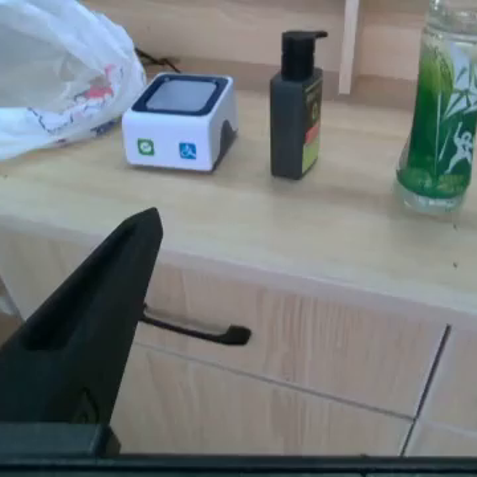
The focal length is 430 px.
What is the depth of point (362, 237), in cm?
38.5
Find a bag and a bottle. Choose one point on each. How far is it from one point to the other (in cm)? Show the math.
Bag: pixel (12, 77), depth ≈ 63.9 cm
Bottle: pixel (297, 84), depth ≈ 39.1 cm
Difference in the image plane ≈ 43.8 cm
Depth difference = 63.9 - 39.1 = 24.8 cm
Straight-line distance = √(difference in the image plane² + depth difference²) = √(43.8² + 24.8²) = 50.3 cm
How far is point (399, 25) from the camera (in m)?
0.668
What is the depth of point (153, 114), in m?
0.435
